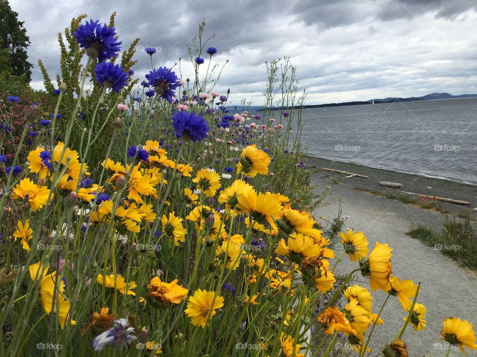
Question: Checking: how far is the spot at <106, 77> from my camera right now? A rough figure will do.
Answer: approx. 41 cm

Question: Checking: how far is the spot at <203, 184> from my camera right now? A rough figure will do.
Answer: approx. 53 cm

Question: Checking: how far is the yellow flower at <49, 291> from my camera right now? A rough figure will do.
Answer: approx. 31 cm

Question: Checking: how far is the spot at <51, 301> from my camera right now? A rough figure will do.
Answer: approx. 31 cm

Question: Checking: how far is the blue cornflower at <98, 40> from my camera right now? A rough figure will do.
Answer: approx. 38 cm

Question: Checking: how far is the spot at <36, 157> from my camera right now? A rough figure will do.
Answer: approx. 39 cm

